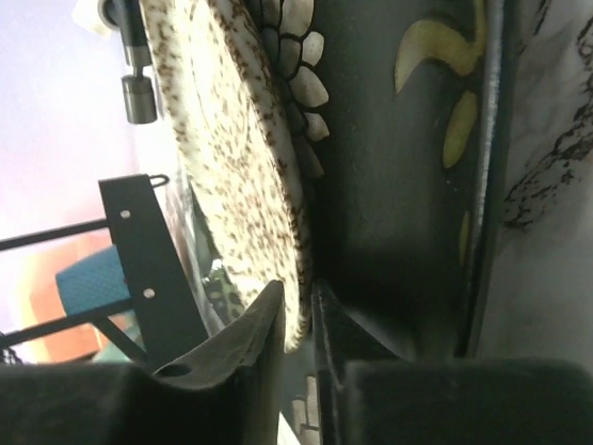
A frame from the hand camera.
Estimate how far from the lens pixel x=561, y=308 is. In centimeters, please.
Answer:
Roughly 8.3 centimeters.
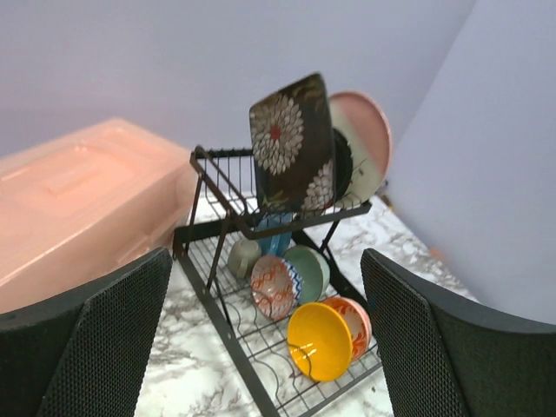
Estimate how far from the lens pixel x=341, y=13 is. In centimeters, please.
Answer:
Roughly 75.0 centimeters.
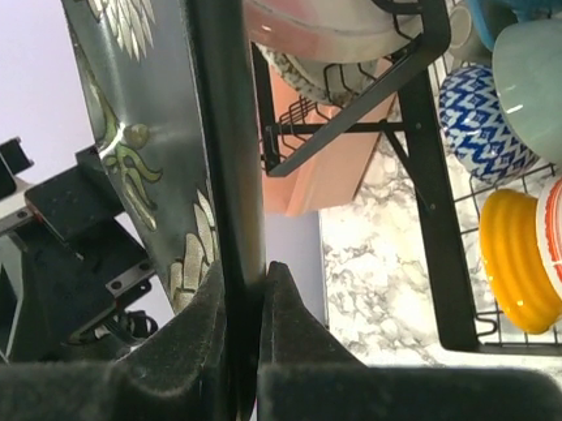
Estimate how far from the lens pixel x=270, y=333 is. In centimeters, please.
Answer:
Roughly 8.9 centimeters.
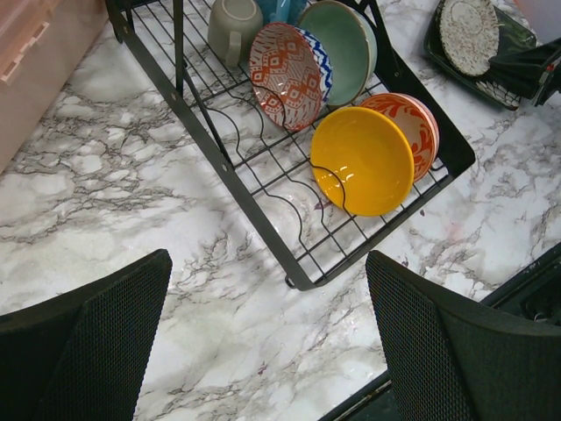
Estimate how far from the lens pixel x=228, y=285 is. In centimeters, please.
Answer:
Roughly 37.8 centimeters.
